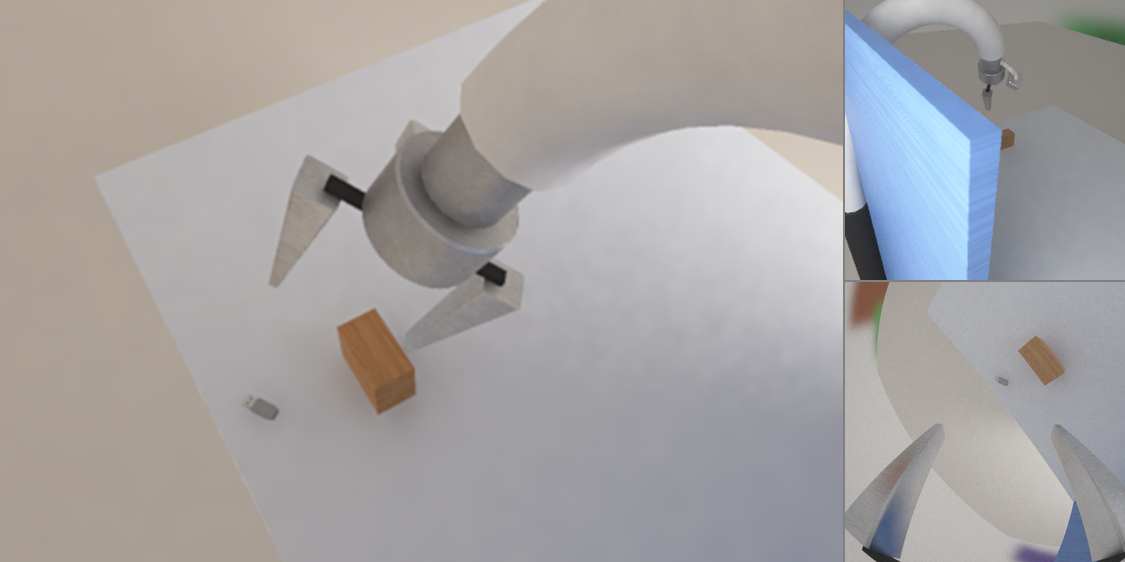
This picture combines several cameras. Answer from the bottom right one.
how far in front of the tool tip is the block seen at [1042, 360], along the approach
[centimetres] The block seen at [1042, 360] is 12.3 cm ahead.
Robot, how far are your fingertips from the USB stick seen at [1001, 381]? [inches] 8.7 in in a straight line.
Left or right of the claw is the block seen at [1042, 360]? Easy: right.
